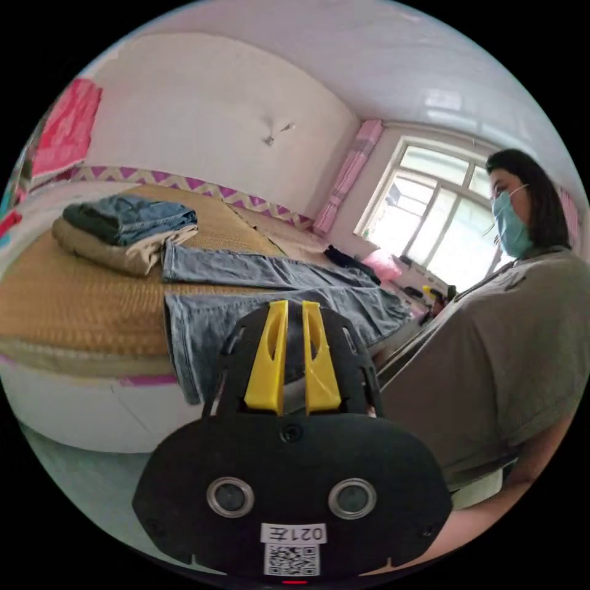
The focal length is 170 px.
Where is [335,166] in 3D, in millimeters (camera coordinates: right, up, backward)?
(714, 2475, -2582)

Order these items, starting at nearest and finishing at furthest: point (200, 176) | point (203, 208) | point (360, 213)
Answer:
point (203, 208) < point (200, 176) < point (360, 213)

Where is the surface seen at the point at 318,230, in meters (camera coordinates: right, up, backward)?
(0.395, 1.279, -3.022)

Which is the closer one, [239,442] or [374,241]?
[239,442]

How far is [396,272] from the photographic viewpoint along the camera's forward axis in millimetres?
1704

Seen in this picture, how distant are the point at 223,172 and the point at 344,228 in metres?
2.08

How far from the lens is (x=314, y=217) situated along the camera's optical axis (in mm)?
3070

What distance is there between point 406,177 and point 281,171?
2042mm

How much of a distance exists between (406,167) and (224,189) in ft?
9.39

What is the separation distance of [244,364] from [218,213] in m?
1.38

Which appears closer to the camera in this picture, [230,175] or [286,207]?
[230,175]

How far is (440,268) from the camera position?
6.108 feet

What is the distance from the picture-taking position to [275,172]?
2.15 meters

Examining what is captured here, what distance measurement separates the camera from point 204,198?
1.58 metres

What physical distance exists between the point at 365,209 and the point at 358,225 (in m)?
0.29

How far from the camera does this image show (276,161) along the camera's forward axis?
6.678 ft

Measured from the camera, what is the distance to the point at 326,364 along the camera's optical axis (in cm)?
7.6

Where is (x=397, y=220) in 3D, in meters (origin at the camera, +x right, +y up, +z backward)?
(1.579, 1.258, -2.287)

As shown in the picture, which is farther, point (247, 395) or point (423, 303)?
point (423, 303)

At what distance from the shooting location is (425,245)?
1998 mm

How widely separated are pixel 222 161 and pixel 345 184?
2027mm

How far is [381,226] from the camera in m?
2.48

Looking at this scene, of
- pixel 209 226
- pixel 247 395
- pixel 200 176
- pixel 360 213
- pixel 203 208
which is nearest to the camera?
pixel 247 395
